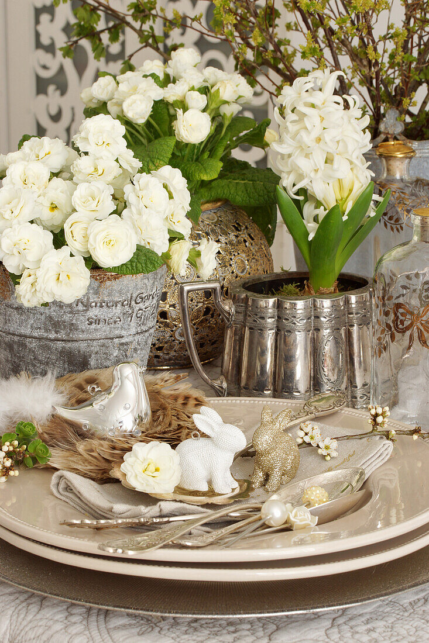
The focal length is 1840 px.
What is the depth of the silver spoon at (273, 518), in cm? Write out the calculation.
Opposite edges: (111, 553), (364, 472)
Physical size across the line of sight ≈ 14.6 cm
Size in pixels = sqrt((364 - 111)^2 + (553 - 472)^2) = 266 px
Depth = focal length * physical size / size in pixels = 1840 * 14.6 / 266 = 101.0 cm
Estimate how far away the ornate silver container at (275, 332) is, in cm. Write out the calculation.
Opposite edges: (184, 339), (371, 339)
Physical size across the line of sight ≈ 12.3 cm
Size in pixels = 371 - 184 = 187 px
Depth = focal length * physical size / size in pixels = 1840 * 12.3 / 187 = 121.0 cm
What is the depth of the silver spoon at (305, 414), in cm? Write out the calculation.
Opposite edges: (236, 454), (346, 400)
Physical size across the line of sight ≈ 7.7 cm
Size in pixels = sqrt((346 - 236)^2 + (454 - 400)^2) = 123 px
Depth = focal length * physical size / size in pixels = 1840 * 7.7 / 123 = 115.2 cm
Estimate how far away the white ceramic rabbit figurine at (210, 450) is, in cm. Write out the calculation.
Opposite edges: (204, 406), (204, 491)
Physical size across the line of sight ≈ 4.9 cm
Size in pixels = 491 - 406 = 85 px
Depth = focal length * physical size / size in pixels = 1840 * 4.9 / 85 = 106.1 cm
